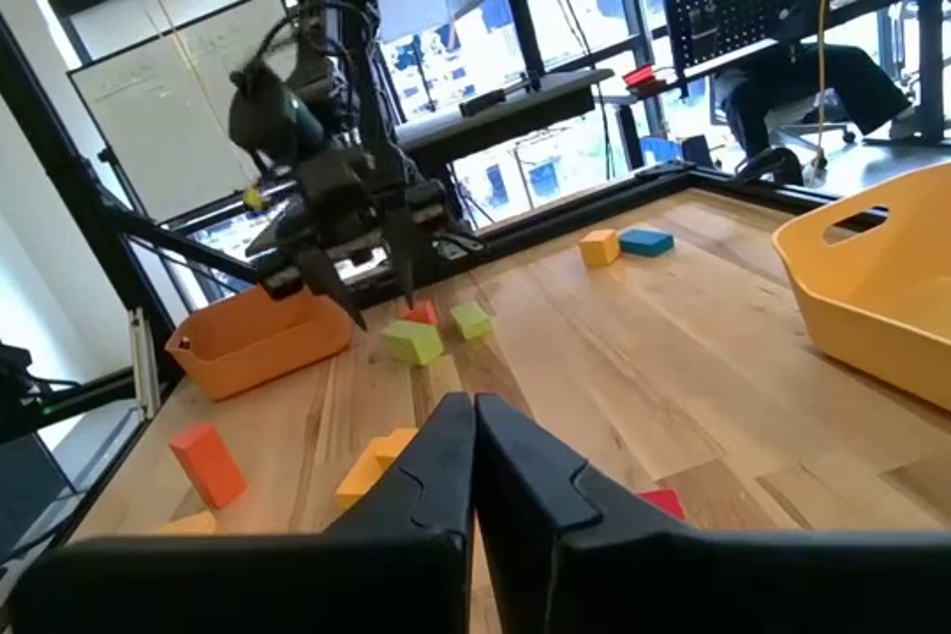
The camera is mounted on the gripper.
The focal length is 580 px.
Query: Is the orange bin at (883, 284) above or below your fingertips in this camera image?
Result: Above.
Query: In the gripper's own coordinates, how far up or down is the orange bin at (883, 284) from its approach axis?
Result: 0.054 metres down.
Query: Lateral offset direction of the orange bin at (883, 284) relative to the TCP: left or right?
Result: Right.
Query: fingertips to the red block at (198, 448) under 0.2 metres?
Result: No.
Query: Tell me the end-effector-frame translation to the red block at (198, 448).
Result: 0.184 metres left / 0.188 metres down / 0.275 metres forward.
